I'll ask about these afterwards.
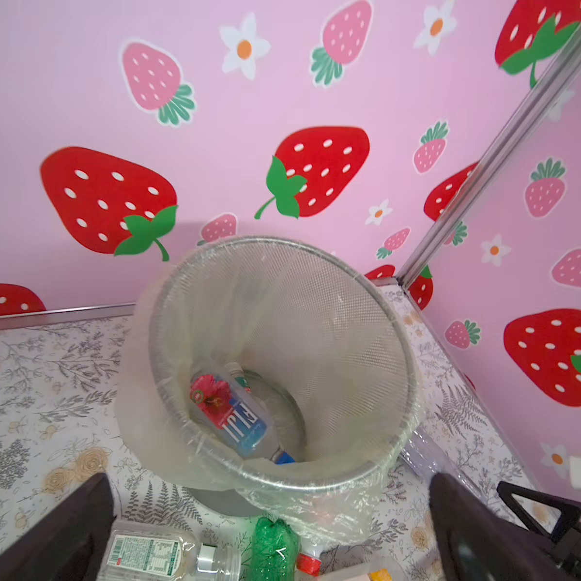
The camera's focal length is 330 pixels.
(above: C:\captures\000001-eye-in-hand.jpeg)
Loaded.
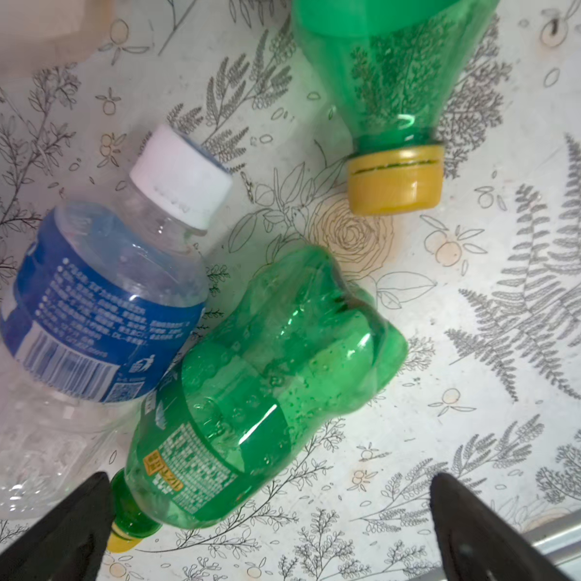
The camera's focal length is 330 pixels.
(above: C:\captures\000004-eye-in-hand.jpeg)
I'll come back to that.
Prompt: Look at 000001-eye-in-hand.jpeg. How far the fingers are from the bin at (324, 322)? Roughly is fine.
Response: about 36 centimetres

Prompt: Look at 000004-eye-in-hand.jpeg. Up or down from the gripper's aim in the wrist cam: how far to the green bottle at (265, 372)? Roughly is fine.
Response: 2 centimetres up

